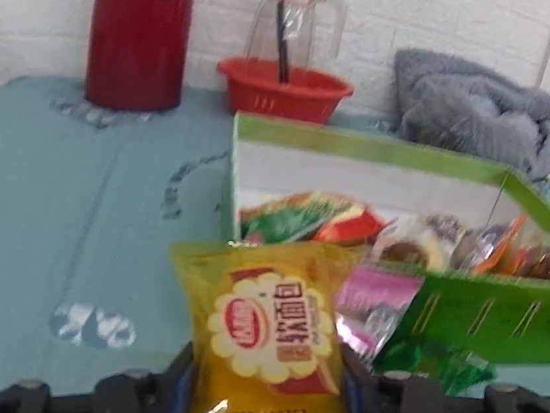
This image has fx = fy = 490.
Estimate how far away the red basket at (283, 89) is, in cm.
61.7
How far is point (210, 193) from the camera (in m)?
0.426
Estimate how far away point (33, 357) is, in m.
0.227
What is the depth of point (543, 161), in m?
0.669
